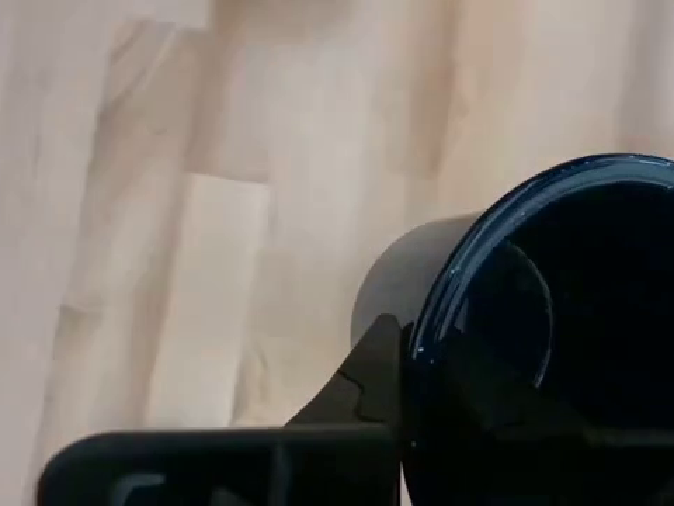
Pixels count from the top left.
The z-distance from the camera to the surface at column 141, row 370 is 9.6 inches.
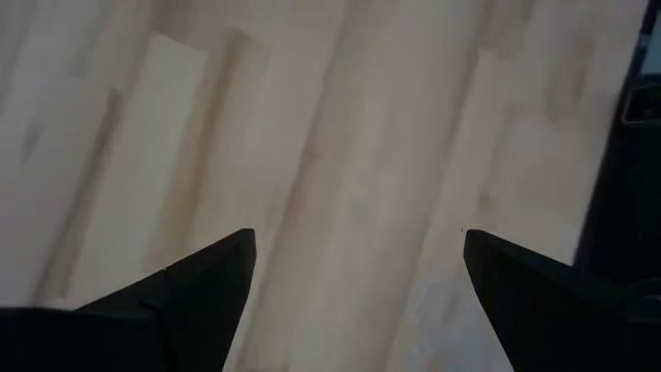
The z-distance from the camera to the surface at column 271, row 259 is 11.0 inches.
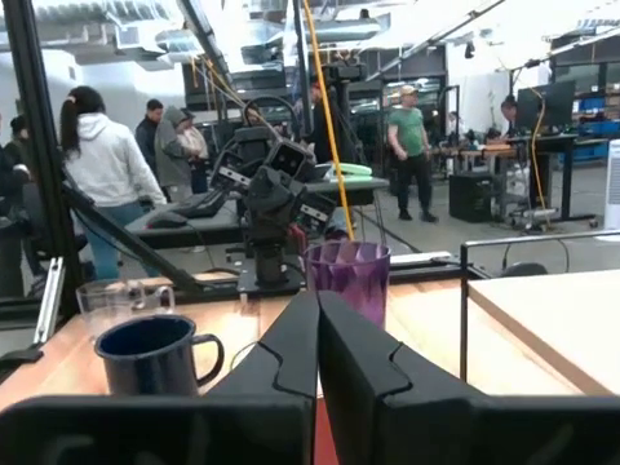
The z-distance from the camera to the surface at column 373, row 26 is 189.8 inches.
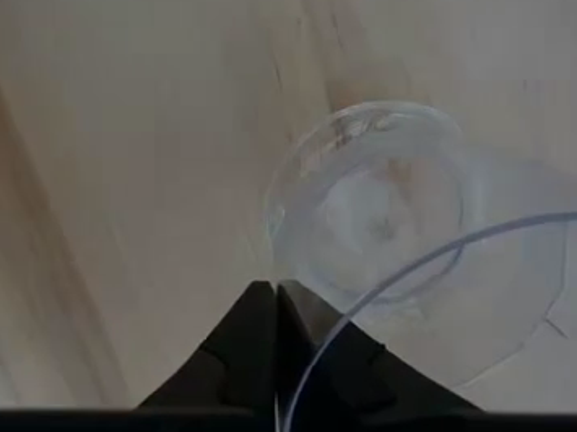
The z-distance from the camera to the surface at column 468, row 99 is 7.3 inches.
